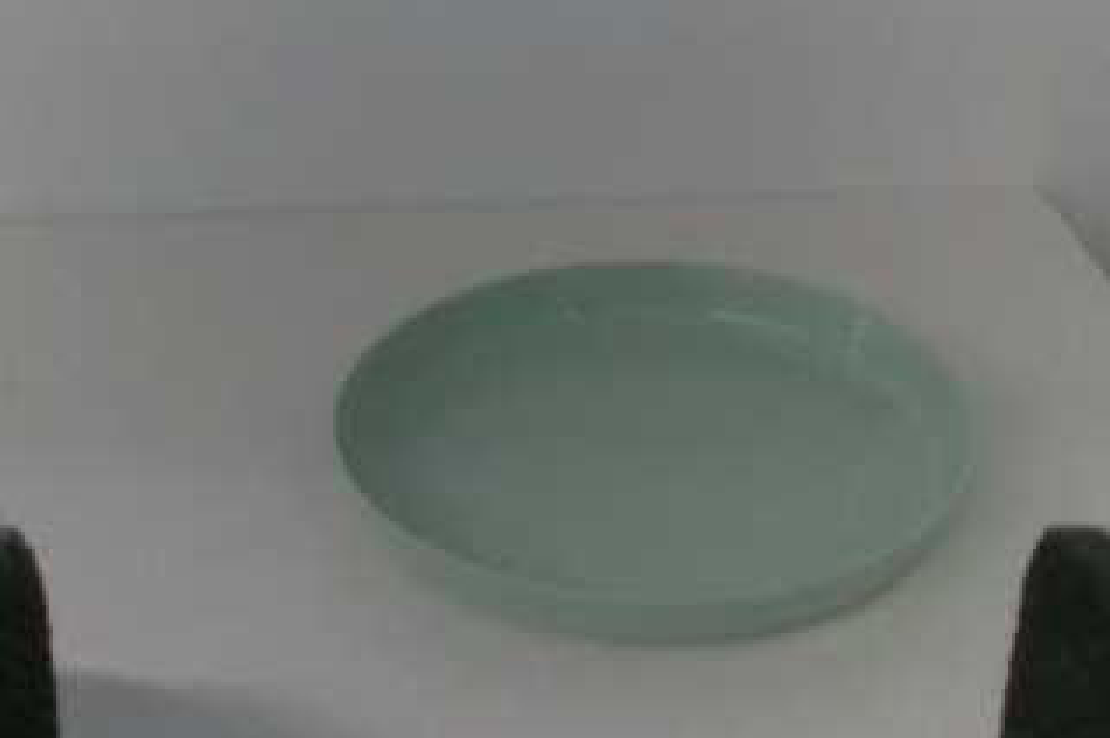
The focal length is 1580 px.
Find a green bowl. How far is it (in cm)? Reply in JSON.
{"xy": [656, 438], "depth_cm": 49.4}
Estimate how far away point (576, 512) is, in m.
0.459
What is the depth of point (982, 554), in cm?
44.0
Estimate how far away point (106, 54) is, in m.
0.628
